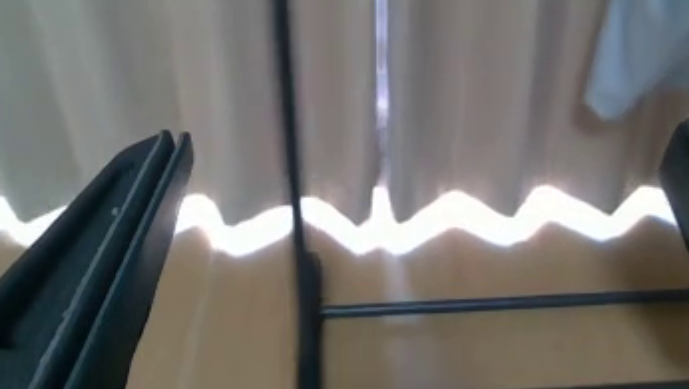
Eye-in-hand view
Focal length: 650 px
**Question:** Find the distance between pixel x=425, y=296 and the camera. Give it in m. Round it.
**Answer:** Approximately 1.03 meters.

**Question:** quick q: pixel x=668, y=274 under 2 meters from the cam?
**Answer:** Yes

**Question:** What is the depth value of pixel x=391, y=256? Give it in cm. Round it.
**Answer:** Around 110 centimeters.

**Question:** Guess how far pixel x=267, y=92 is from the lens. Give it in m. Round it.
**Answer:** It's 0.99 meters away.

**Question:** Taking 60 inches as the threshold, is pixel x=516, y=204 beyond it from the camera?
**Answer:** No

